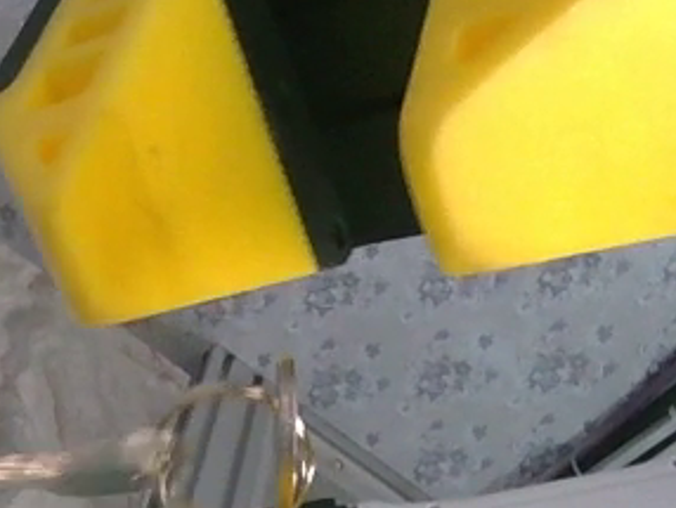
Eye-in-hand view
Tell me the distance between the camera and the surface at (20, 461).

48.4 centimetres

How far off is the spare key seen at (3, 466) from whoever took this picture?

47.3 centimetres

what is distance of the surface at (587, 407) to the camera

73.0 centimetres

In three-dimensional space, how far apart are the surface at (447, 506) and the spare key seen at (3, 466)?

23.9 centimetres

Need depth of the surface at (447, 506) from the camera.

39.3 centimetres

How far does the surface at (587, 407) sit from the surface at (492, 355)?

8.9 centimetres

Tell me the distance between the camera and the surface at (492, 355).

71.0 centimetres

